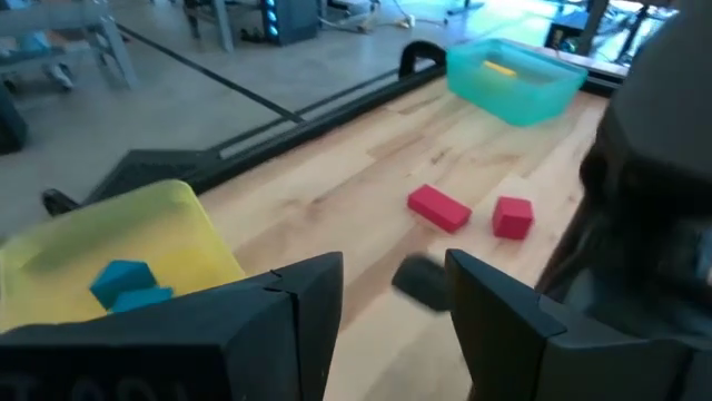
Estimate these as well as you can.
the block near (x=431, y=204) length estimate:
63 mm
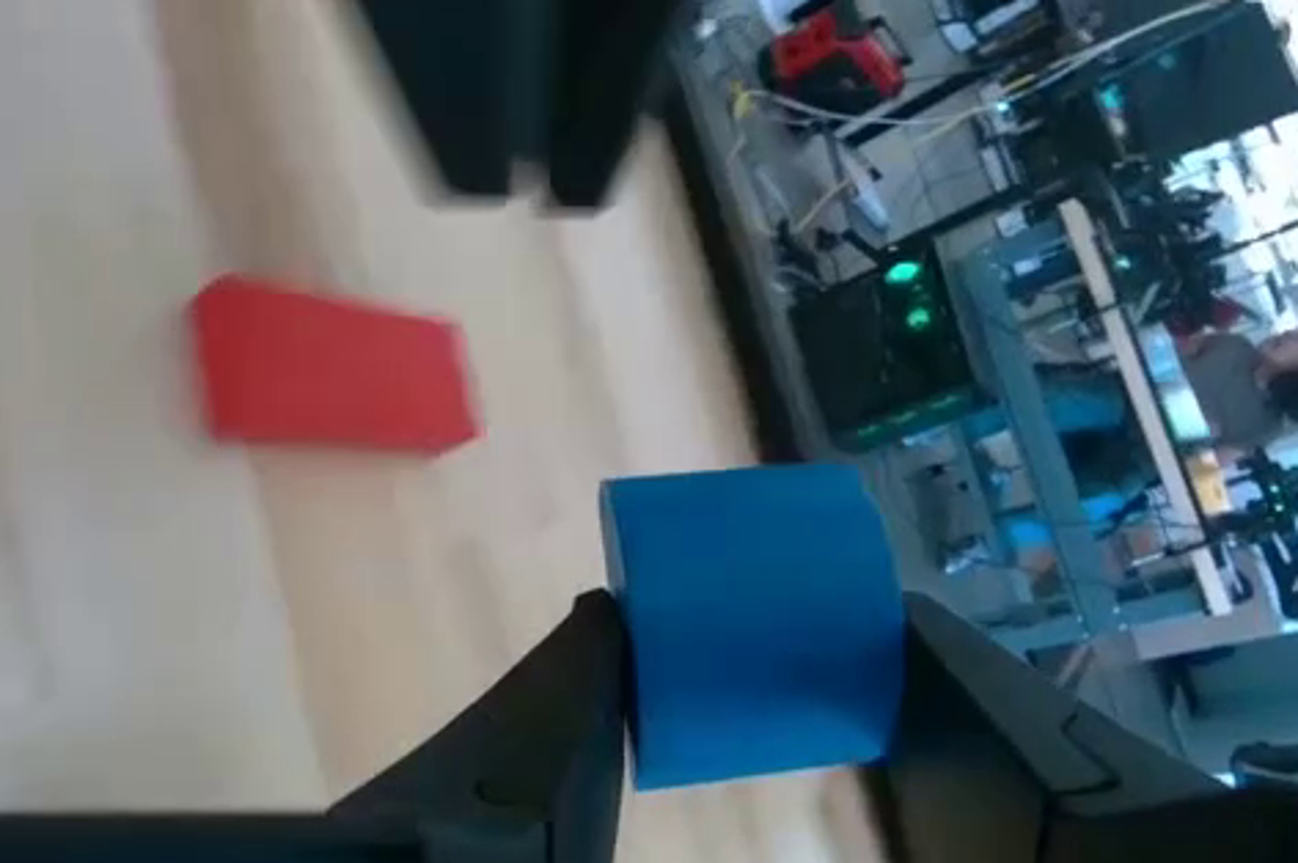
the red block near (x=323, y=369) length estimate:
59 mm
